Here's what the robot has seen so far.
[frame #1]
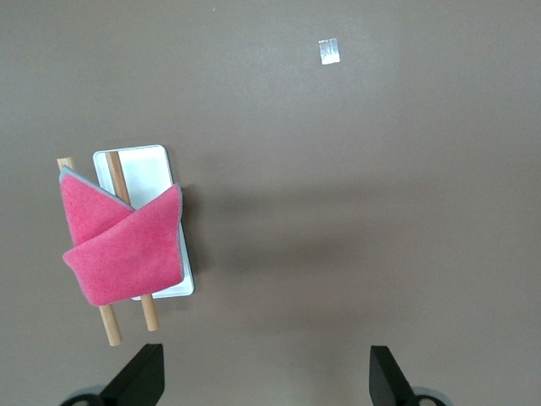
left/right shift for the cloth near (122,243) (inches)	left: 7.5
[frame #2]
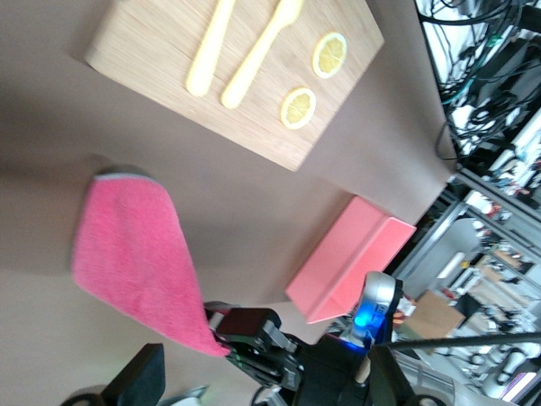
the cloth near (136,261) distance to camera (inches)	16.0
